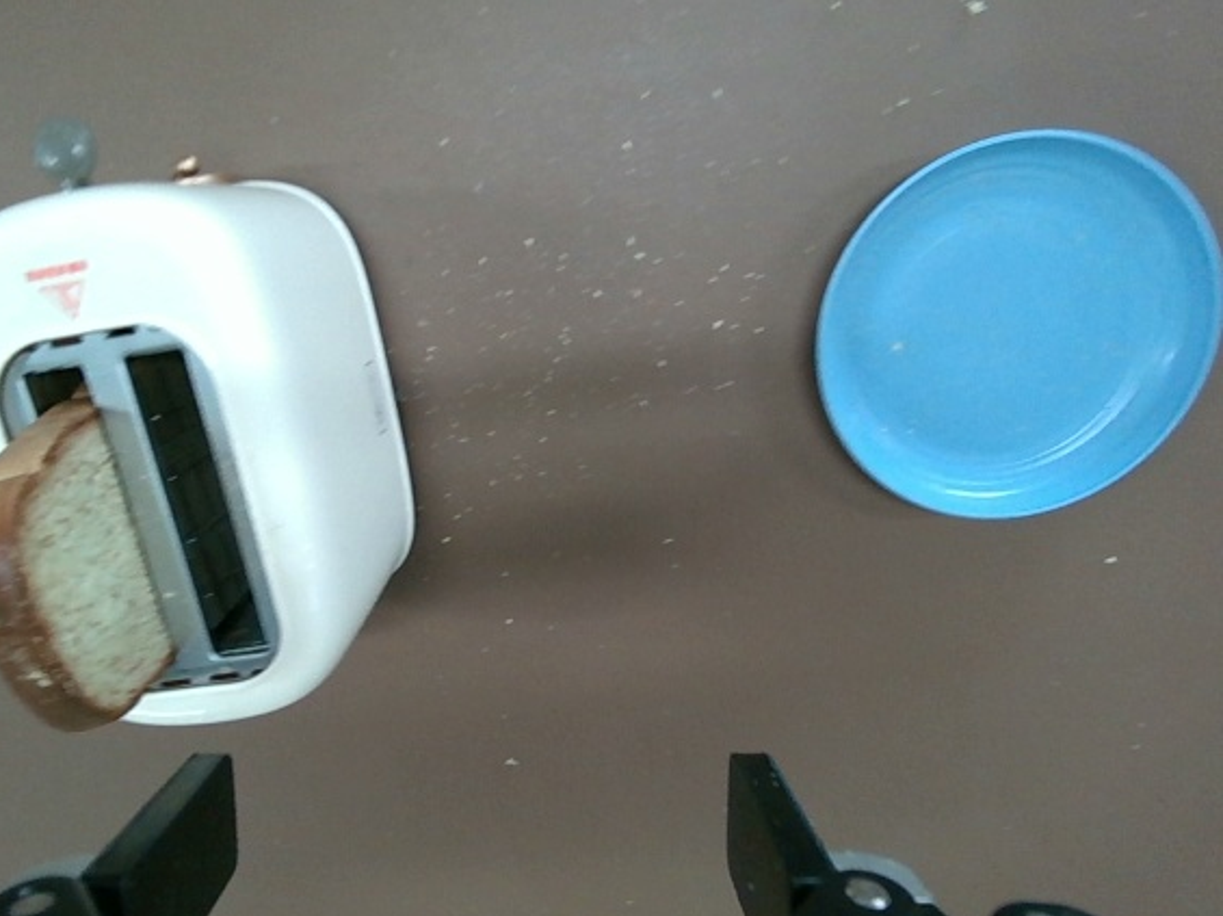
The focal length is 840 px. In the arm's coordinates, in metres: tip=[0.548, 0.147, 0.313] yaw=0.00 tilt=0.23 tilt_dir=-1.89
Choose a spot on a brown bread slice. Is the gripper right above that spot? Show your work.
Brown bread slice: at (50, 566)
Spot straight below the gripper: (560, 391)
Offset right in the image ≈ -0.161 m
Offset up in the image ≈ -0.008 m
Image right, in the arm's axes = (cos(yaw), sin(yaw)) = (cos(0.00), sin(0.00)) = (1.000, 0.000)
Image up, in the arm's axes = (-sin(yaw), cos(yaw)) = (0.000, 1.000)
Move = offset right × image right + offset up × image up = -0.161 × (1.000, 0.000) + (-0.008) × (0.000, 1.000) = (-0.161, -0.008) m
Target = tip + move = (0.548, 0.147) + (-0.161, -0.008) = (0.387, 0.139) m
Distance to move = √((-0.161)² + (-0.008)²) = 0.161 m
Lined up (within 0.02 m)? 0.161 ≥ 0.02, so no
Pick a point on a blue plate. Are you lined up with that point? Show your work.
Blue plate: at (1018, 315)
Spot straight below the gripper: (560, 391)
Offset right in the image ≈ 0.242 m
Offset up in the image ≈ 0.040 m
Image right, in the arm's axes = (cos(yaw), sin(yaw)) = (cos(0.00), sin(0.00)) = (1.000, 0.000)
Image up, in the arm's axes = (-sin(yaw), cos(yaw)) = (0.000, 1.000)
Move = offset right × image right + offset up × image up = 0.242 × (1.000, 0.000) + 0.040 × (0.000, 1.000) = (0.242, 0.040) m
Target = tip + move = (0.548, 0.147) + (0.242, 0.040) = (0.790, 0.187) m
Distance to move = √(0.242² + 0.040²) = 0.245 m
Lined up (within 0.02 m)? 0.245 ≥ 0.02, so no
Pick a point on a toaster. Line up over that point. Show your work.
Toaster: at (211, 315)
Spot straight below the gripper: (560, 391)
Offset right in the image ≈ -0.119 m
Offset up in the image ≈ 0.067 m
Image right, in the arm's axes = (cos(yaw), sin(yaw)) = (cos(0.00), sin(0.00)) = (1.000, 0.000)
Image up, in the arm's axes = (-sin(yaw), cos(yaw)) = (0.000, 1.000)
Move = offset right × image right + offset up × image up = -0.119 × (1.000, 0.000) + 0.067 × (0.000, 1.000) = (-0.119, 0.067) m
Target = tip + move = (0.548, 0.147) + (-0.119, 0.067) = (0.429, 0.214) m
Distance to move = √((-0.119)² + 0.067²) = 0.137 m
Lined up before the move (within 0.02 m)? 0.137 ≥ 0.02, so no
